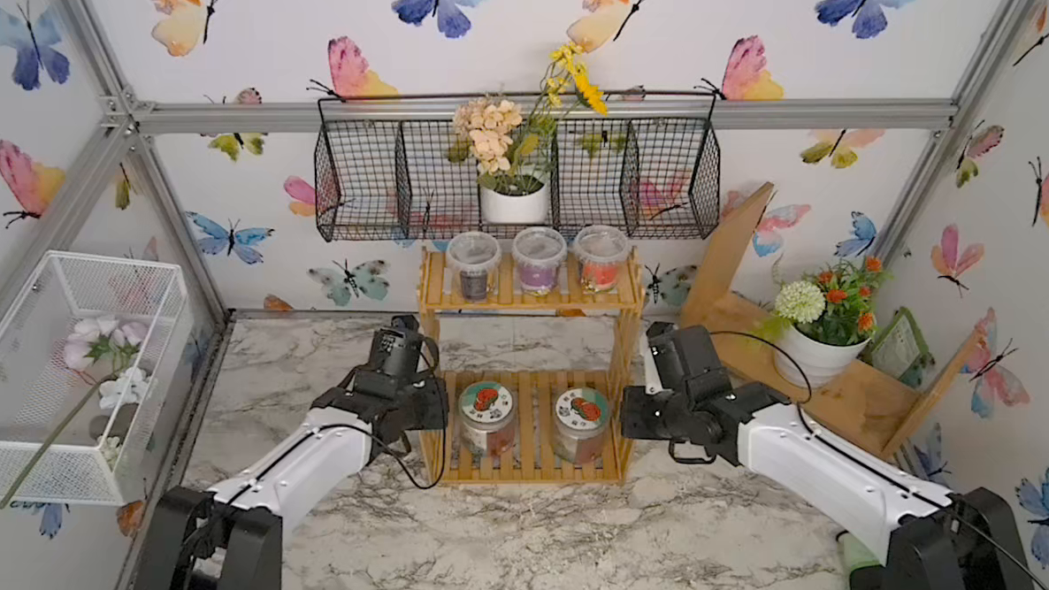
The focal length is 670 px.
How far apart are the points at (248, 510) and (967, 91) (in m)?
1.058
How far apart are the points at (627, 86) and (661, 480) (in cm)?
58.1
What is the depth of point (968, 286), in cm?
97.4
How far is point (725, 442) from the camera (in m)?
0.655
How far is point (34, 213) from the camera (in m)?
0.806
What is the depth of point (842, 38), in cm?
89.5
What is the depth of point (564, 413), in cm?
96.3
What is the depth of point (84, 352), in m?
0.736
